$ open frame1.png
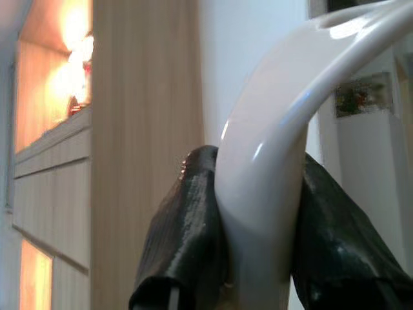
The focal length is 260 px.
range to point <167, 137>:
36.6 in
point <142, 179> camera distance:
33.9 in
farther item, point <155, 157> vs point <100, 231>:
Point <155, 157>
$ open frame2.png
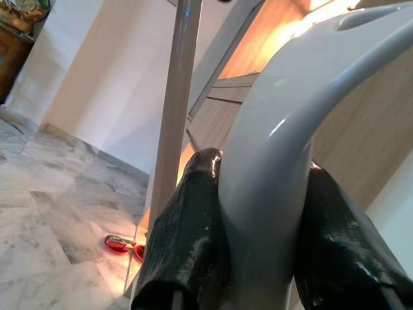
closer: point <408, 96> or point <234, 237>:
Point <234, 237>
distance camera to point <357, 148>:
33.2 in
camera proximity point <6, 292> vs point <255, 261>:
Point <255, 261>
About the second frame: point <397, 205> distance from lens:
31.3 in
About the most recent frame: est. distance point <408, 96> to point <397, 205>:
13.6 in
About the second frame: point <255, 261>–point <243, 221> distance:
0.5 in
